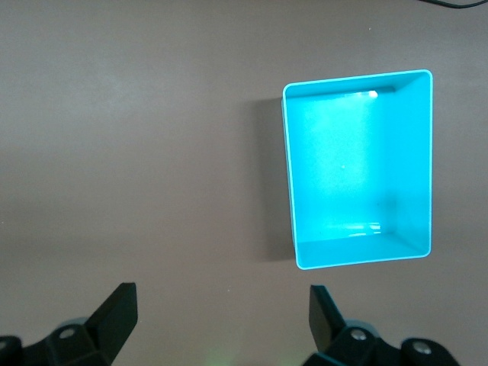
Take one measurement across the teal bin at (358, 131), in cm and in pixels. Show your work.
Physical size: about 32.6 cm
Edges: (356, 77), (370, 262)
Size in the image = sqrt((370 - 356)^2 + (262 - 77)^2) = 186 px
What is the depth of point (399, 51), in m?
0.562
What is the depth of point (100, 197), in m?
0.610
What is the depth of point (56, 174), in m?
0.600
